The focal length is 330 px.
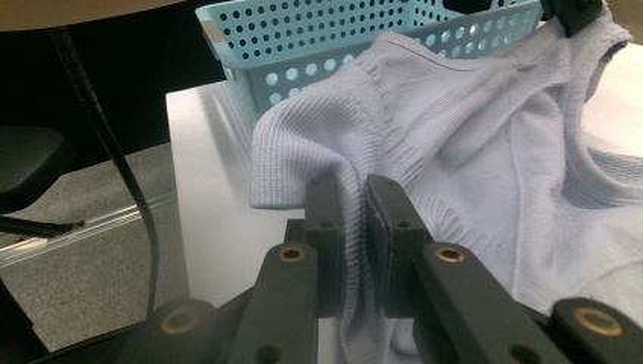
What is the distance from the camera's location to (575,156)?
0.633 ft

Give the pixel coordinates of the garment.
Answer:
[469,152]

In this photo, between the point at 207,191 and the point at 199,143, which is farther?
the point at 199,143

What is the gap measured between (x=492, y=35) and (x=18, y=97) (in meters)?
1.38

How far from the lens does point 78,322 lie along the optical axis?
967 millimetres

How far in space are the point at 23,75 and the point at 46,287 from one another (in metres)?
0.68

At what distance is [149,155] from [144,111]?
0.32 m

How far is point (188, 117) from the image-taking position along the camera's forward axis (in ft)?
1.14

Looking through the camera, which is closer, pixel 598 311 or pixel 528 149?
pixel 598 311

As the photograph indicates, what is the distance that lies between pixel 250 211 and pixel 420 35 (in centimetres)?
18.6

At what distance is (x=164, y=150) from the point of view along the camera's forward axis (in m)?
1.58

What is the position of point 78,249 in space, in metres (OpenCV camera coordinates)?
(-0.875, 0.244, 1.178)

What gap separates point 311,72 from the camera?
24.1cm

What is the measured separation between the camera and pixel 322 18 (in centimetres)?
41.7

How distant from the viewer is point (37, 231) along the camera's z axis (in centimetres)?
117.9

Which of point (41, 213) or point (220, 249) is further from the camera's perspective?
point (41, 213)

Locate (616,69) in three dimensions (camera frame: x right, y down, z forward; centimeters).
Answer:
(31.4, -12.0, 34.8)

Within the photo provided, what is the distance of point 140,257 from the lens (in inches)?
44.41
